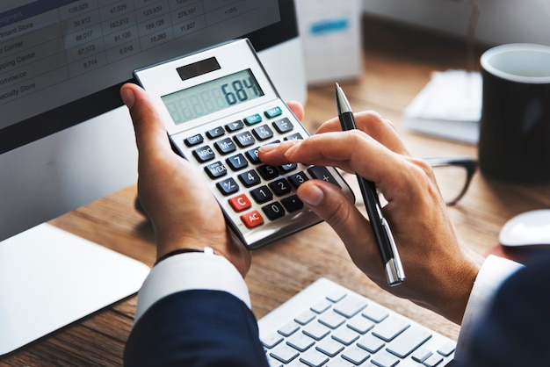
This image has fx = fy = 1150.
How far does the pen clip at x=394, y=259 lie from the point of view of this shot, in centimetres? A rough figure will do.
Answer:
75 centimeters
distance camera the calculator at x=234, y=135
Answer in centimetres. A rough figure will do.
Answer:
83 centimeters
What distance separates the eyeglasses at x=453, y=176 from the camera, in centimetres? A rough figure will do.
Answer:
105 centimeters
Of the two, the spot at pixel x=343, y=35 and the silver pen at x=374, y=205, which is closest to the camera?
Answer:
the silver pen at x=374, y=205
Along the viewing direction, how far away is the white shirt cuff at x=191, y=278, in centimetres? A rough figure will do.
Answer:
73 centimeters
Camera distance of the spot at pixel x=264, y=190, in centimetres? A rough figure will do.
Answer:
80 centimeters
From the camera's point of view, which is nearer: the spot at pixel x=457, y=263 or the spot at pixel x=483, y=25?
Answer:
the spot at pixel x=457, y=263
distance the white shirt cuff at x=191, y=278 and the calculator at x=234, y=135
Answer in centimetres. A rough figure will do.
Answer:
14 centimeters
